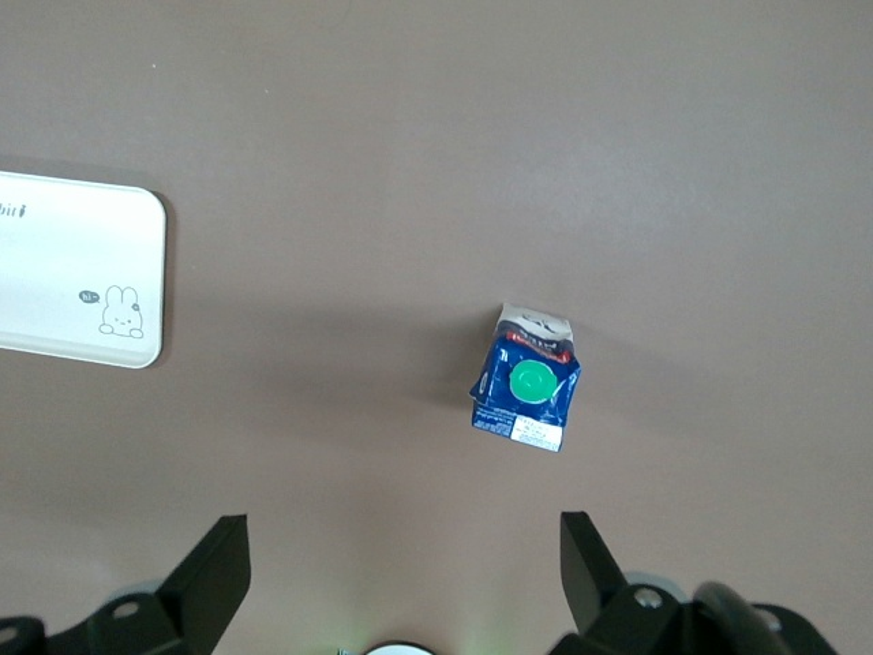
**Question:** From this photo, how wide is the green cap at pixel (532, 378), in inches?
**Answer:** 1.4 inches.

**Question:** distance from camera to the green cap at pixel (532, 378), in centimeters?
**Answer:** 40.7 centimeters.

